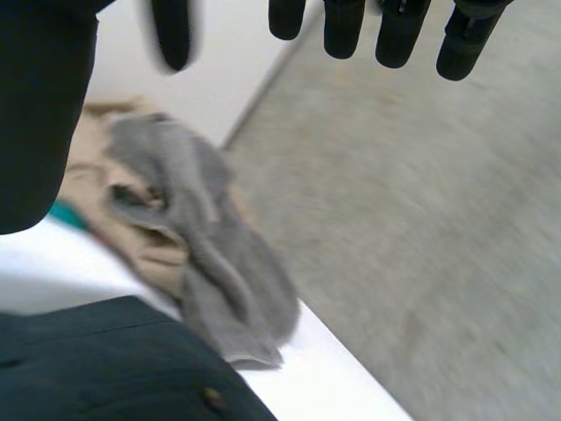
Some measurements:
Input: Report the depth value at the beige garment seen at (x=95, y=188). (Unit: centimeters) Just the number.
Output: 47.1
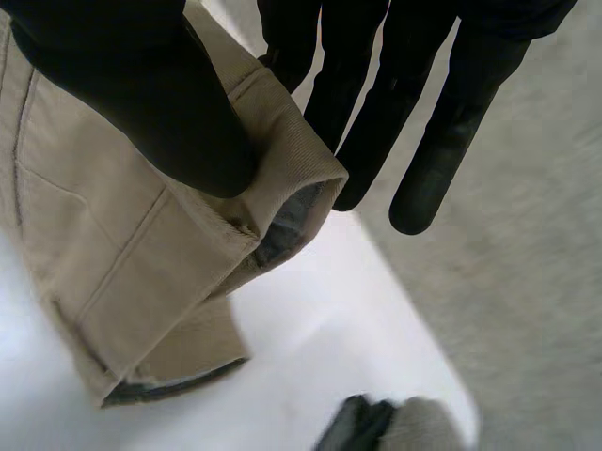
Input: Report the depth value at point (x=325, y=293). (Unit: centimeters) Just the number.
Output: 51.4
